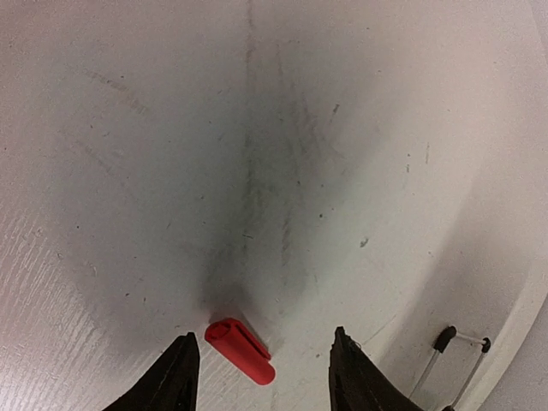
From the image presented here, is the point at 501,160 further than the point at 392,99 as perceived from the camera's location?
Yes

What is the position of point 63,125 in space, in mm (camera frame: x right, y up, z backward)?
(-63, 23, -73)

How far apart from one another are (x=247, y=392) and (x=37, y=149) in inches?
5.47

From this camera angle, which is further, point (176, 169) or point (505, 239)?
point (505, 239)

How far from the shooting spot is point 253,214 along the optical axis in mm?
105

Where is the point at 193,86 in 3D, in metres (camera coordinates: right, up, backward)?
(-0.024, 0.037, -0.088)

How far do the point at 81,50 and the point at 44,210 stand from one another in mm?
52

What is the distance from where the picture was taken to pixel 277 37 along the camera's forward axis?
95mm

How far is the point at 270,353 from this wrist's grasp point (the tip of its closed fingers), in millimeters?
36

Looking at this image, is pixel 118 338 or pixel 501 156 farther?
pixel 501 156

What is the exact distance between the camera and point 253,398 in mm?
127

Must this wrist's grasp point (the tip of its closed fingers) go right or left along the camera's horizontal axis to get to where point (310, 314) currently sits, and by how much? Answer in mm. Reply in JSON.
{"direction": "right", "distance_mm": 20}

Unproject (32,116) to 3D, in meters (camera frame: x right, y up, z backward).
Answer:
(-0.073, 0.026, -0.068)

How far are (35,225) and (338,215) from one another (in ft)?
0.38

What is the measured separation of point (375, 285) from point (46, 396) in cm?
17.2

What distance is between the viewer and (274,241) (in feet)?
0.37

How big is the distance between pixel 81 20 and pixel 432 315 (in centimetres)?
25.9

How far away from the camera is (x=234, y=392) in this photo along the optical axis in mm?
121

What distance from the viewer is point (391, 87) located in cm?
12.2

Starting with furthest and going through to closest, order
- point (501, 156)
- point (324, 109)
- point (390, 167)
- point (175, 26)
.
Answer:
1. point (501, 156)
2. point (390, 167)
3. point (324, 109)
4. point (175, 26)

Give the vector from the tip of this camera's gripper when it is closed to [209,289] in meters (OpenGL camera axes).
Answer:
(-0.022, 0.018, -0.011)

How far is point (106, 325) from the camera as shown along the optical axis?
91 millimetres

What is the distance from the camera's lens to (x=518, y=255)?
26.2 cm

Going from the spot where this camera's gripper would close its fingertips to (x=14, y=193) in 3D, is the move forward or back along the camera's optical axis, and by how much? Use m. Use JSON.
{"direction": "back", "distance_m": 0.024}

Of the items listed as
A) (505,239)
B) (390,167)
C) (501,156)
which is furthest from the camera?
(505,239)

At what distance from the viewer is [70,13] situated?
0.07m

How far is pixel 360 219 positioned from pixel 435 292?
0.347 feet
